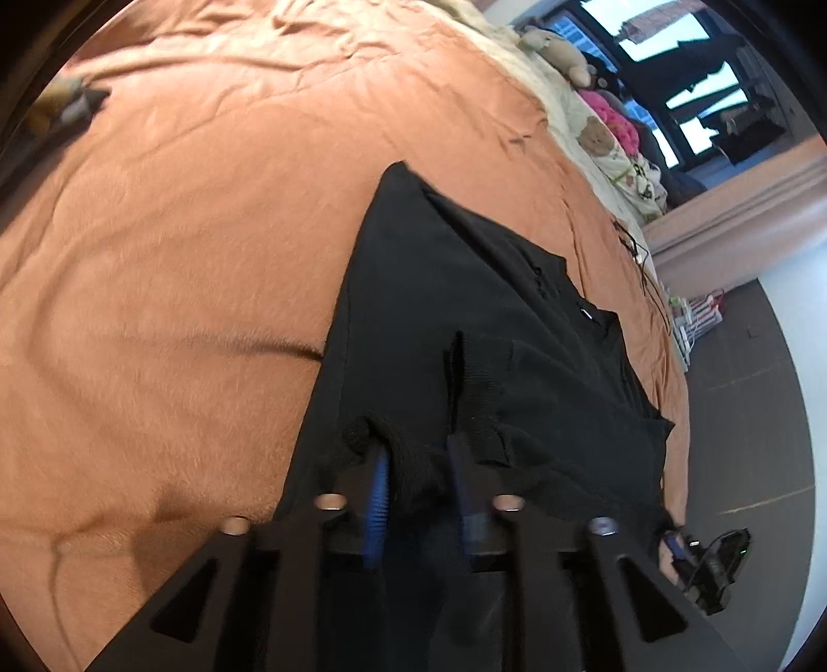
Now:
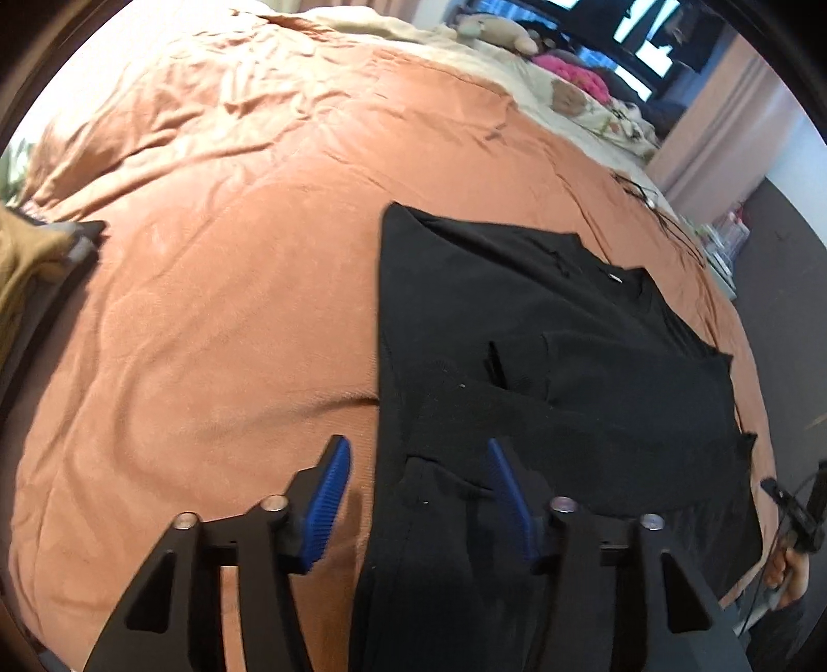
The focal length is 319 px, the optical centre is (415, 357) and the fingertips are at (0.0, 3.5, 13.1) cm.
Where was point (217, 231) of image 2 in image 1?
[212, 132]
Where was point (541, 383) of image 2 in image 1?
[497, 389]
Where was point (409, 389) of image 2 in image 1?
[360, 352]
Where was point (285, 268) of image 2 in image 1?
[267, 189]
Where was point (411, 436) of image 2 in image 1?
[351, 403]
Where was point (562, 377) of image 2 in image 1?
[516, 390]
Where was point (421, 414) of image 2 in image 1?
[364, 385]
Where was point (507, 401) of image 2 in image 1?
[458, 398]
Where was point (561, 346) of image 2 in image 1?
[524, 358]
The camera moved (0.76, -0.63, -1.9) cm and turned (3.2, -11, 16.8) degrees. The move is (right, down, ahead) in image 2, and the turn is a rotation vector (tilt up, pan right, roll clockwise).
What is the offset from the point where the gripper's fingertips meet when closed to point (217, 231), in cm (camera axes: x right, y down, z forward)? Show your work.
In image 1: (212, 132)
Lens distortion: too large to triangulate
Estimated depth ≈ 20.1 cm
Right of the camera ≈ -15.7 cm
Down from the camera ≈ -10.0 cm
From the fingertips = (right, down, depth) - fingertips = (-15.7, -10.0, 20.1) - (0.0, 3.5, 13.1) = (-15.7, -13.5, 7.0) cm
Between the fingers? no
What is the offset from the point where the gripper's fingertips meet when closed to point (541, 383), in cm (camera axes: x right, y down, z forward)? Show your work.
In image 1: (497, 389)
Lens distortion: too large to triangulate
Estimated depth ≈ 20.1 cm
Right of the camera ≈ 8.4 cm
Down from the camera ≈ 1.7 cm
From the fingertips = (right, down, depth) - fingertips = (8.4, 1.7, 20.1) - (0.0, 3.5, 13.1) = (8.4, -1.8, 7.0) cm
Between the fingers? no
